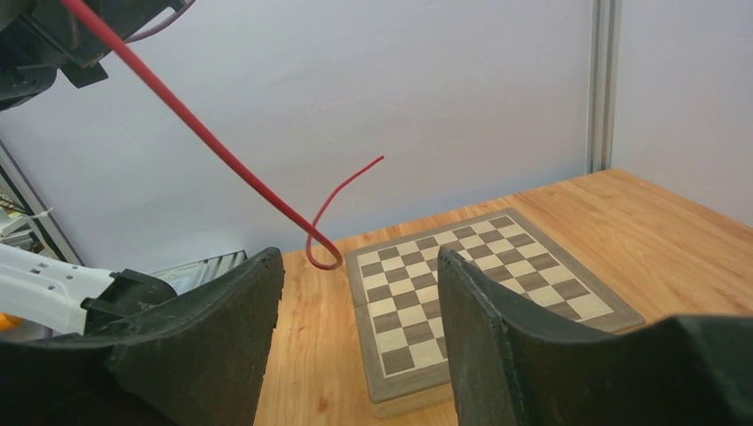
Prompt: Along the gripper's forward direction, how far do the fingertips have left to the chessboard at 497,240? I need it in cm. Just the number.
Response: 24.3

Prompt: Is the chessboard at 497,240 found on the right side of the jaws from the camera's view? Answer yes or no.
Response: yes

